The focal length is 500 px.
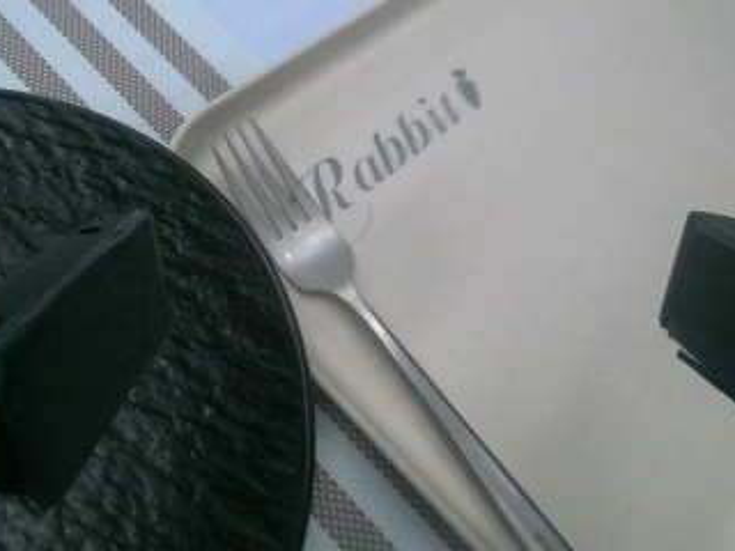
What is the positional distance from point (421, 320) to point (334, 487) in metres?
0.059

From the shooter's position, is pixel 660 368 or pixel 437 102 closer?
pixel 660 368

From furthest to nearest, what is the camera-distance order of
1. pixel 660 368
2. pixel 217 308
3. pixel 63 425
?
pixel 660 368 → pixel 217 308 → pixel 63 425

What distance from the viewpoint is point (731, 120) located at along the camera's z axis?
0.717ft

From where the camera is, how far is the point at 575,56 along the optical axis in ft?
0.712

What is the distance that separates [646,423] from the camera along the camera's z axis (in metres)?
0.164

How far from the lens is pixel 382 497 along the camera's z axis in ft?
0.492

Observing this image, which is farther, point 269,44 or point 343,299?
point 269,44

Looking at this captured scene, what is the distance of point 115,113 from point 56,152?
0.035 metres

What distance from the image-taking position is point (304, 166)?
183mm

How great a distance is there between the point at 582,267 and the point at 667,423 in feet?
0.198

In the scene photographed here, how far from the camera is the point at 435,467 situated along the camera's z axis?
15.0cm

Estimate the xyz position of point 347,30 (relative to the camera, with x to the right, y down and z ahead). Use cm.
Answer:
(-0.8, -9.9, 20.1)

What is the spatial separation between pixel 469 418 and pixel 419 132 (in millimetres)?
108

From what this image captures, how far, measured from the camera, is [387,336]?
0.533ft

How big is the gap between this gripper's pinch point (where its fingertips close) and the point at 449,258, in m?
0.072

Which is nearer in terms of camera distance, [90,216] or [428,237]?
[90,216]

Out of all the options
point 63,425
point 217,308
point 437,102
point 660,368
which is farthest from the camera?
point 437,102

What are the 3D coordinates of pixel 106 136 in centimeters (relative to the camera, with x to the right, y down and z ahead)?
(-8.0, -4.3, 15.5)

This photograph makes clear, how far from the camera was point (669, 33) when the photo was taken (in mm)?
232

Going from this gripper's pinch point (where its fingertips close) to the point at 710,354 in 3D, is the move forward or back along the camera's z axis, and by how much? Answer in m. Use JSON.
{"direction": "back", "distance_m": 0.029}

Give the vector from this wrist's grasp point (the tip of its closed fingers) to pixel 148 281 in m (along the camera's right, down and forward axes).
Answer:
(-0.044, 0.005, -0.025)

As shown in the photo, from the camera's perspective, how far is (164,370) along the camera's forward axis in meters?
0.142

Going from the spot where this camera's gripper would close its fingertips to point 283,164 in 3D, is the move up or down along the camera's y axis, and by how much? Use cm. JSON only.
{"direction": "up", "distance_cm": 3.6}

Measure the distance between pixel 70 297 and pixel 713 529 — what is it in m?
0.192

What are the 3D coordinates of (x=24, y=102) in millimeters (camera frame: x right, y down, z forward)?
(-104, -53, 154)

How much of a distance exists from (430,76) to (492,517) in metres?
0.164
